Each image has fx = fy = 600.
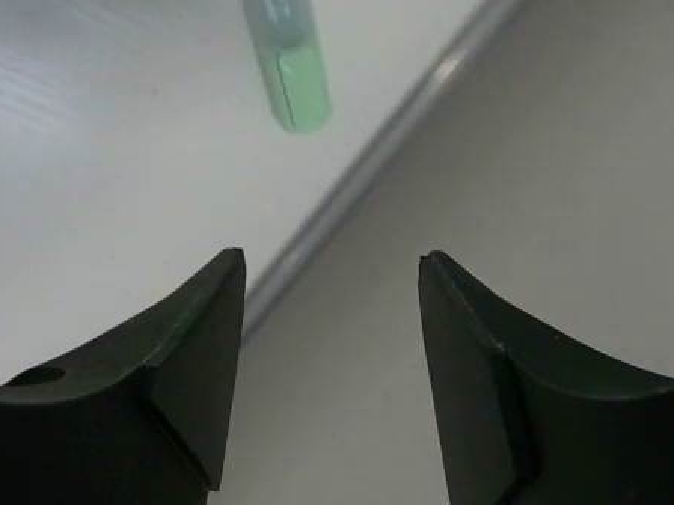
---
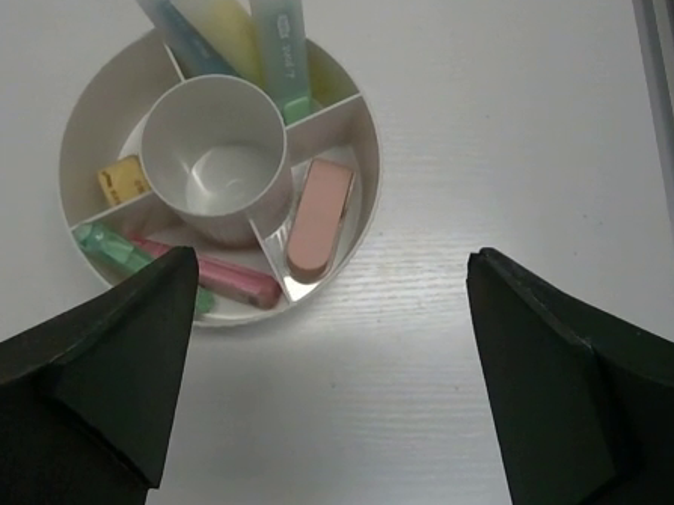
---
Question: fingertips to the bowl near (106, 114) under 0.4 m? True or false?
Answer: true

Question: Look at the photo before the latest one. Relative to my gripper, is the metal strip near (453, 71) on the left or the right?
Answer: right

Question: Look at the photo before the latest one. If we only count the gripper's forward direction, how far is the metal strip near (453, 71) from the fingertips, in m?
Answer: 0.172 m

